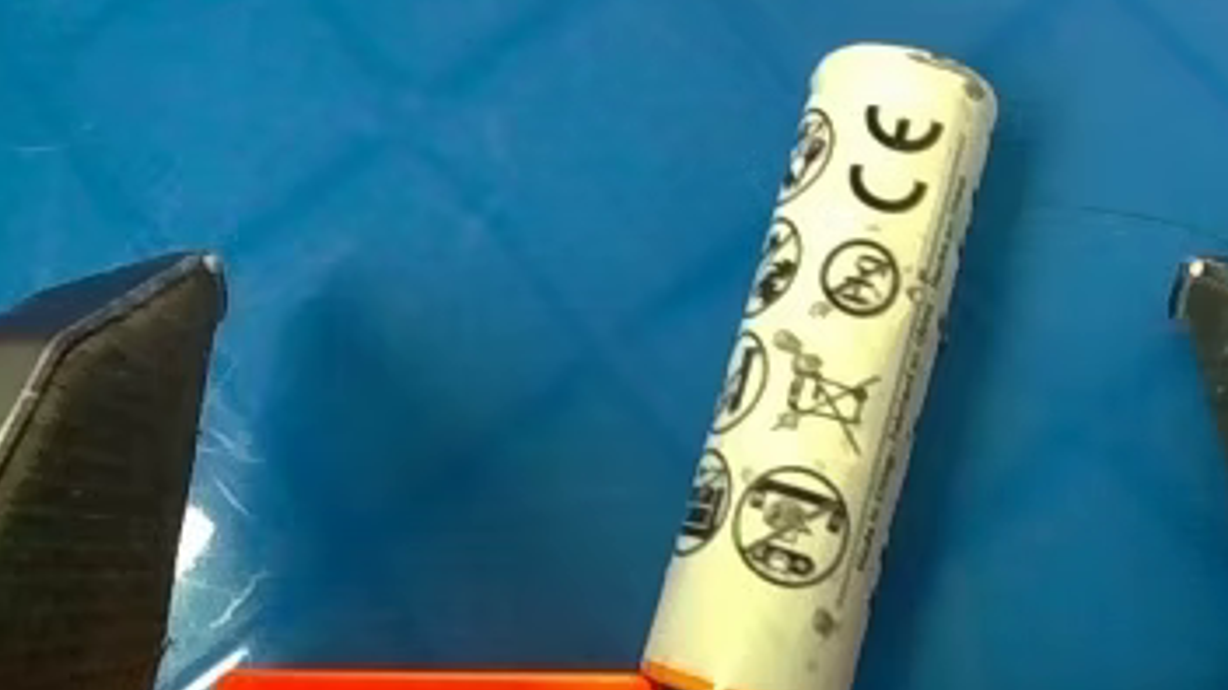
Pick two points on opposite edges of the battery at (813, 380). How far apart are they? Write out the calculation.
Actual size ≈ 1.4 cm
Opposite edges: (729, 358), (922, 408)
Apparent size = √((922 - 729)² + (408 - 358)²) = 199 px
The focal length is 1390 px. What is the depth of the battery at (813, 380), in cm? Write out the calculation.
Depth = focal length · actual size / apparent size = 1390 · 1.4 / 199 = 9.8 cm
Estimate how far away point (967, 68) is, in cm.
11.5
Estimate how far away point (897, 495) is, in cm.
10.5
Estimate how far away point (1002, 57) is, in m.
0.12
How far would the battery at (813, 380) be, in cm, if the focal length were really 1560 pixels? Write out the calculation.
Depth = focal length · actual size / apparent size = 1560 · 1.4 / 199 = 11.0 cm
